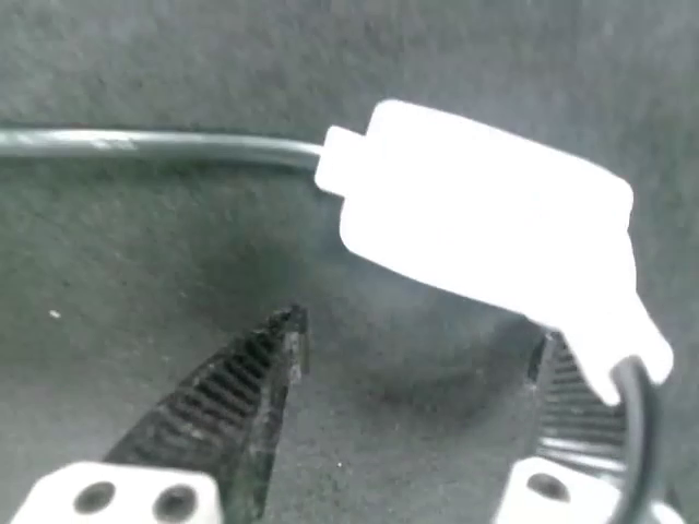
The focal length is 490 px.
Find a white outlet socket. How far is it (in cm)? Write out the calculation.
Location: (481, 234)
Edges: (471, 298), (558, 151)
Size in pixels = √((558 - 471)² + (298 - 151)²) = 171 px
True size ≈ 3.6 cm
Depth = focal length × true size / size in pixels = 490 × 3.6 / 171 = 10.3 cm
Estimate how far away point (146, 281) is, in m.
0.124
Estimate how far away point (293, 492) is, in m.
0.159
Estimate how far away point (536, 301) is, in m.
0.104
